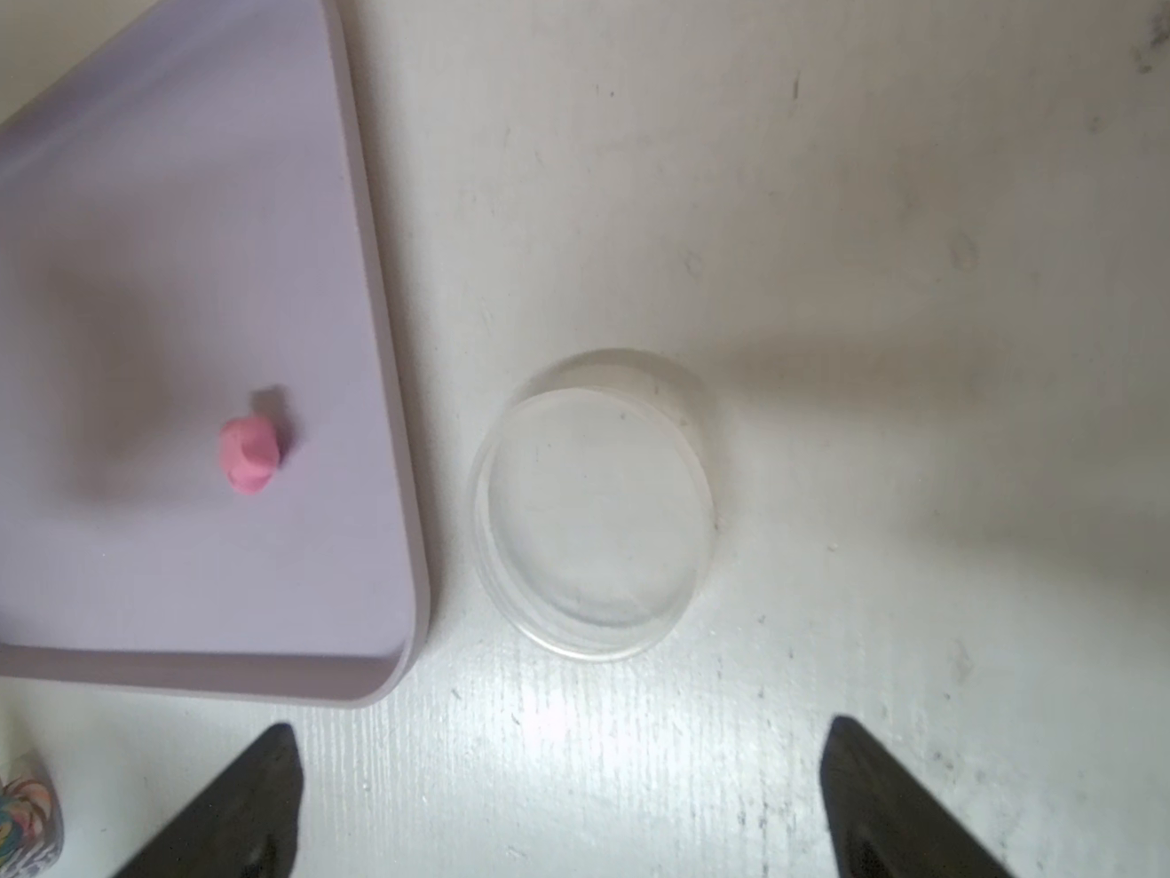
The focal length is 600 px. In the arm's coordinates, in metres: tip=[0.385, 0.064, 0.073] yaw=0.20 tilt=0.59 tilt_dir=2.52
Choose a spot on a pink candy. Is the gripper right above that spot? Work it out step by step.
Pink candy: pixel (251, 451)
Going straight down, the gripper lands at: (649, 625)
Gap right in the picture ≈ -0.131 m
Gap up in the picture ≈ 0.036 m
Picture right, in the arm's axes = (cos(yaw), sin(yaw)) = (cos(0.20), sin(0.20)) = (0.980, 0.199)
Picture up, in the arm's axes = (-sin(yaw), cos(yaw)) = (-0.199, 0.980)
Move = gap right × picture right + gap up × picture up = -0.131 × (0.980, 0.199) + 0.036 × (-0.199, 0.980) = (-0.136, 0.009) m
New position = tip + move = (0.385, 0.064) + (-0.136, 0.009) = (0.249, 0.073) m
Distance to move = √((-0.136)² + 0.009²) = 0.136 m
Lined up (within 0.02 m)? 0.136 ≥ 0.02, so no
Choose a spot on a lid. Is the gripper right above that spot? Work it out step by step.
Lid: pixel (593, 508)
Going straight down, the gripper lands at: (649, 625)
Gap right in the picture ≈ -0.016 m
Gap up in the picture ≈ 0.026 m
Picture right, in the arm's axes = (cos(yaw), sin(yaw)) = (cos(0.20), sin(0.20)) = (0.980, 0.199)
Picture up, in the arm's axes = (-sin(yaw), cos(yaw)) = (-0.199, 0.980)
Move = gap right × picture right + gap up × picture up = -0.016 × (0.980, 0.199) + 0.026 × (-0.199, 0.980) = (-0.021, 0.022) m
New position = tip + move = (0.385, 0.064) + (-0.021, 0.022) = (0.364, 0.086) m
Distance to move = √((-0.021)² + 0.022²) = 0.030 m
Lined up (within 0.02 m)? 0.030 ≥ 0.02, so no
